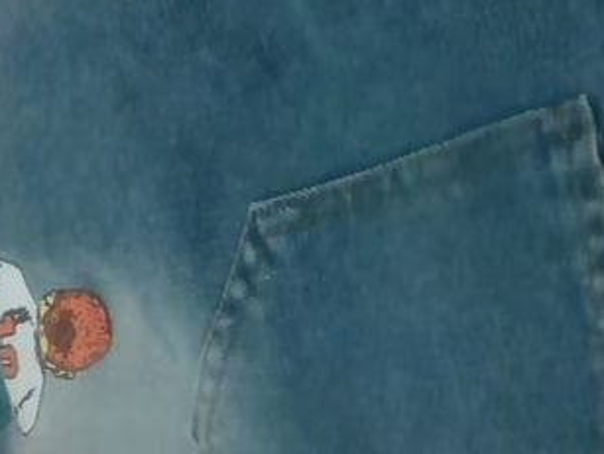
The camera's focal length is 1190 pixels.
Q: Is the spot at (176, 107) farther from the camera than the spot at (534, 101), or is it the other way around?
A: The spot at (176, 107)
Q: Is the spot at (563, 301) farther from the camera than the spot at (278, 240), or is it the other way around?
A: The spot at (278, 240)
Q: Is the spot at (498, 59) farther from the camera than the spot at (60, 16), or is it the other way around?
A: The spot at (60, 16)
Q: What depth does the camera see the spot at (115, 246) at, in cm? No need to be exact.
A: Approx. 33 centimeters
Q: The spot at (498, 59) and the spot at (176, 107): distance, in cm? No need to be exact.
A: Approx. 10 centimeters
